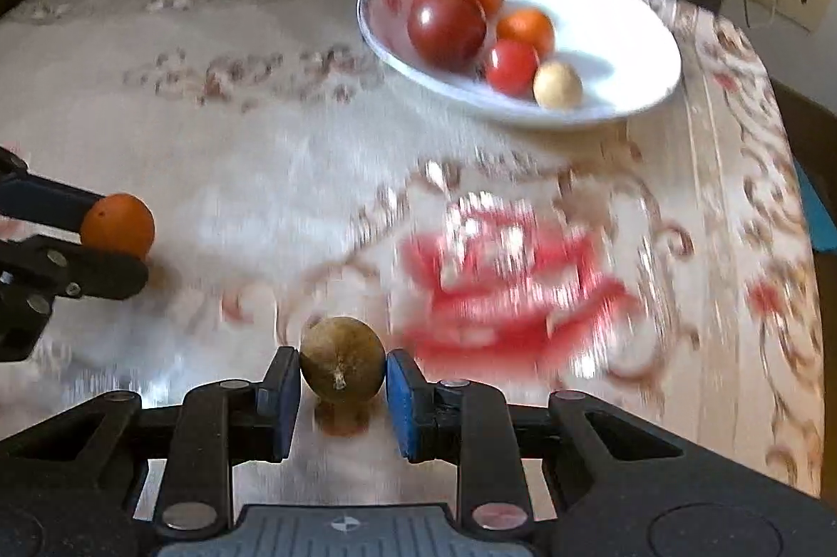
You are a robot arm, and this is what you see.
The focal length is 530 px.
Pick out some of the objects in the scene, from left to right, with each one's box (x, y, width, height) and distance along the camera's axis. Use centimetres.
1. red ball: [485, 40, 54, 57], 24.4 cm
2. beige ball: [533, 60, 49, 49], 23.3 cm

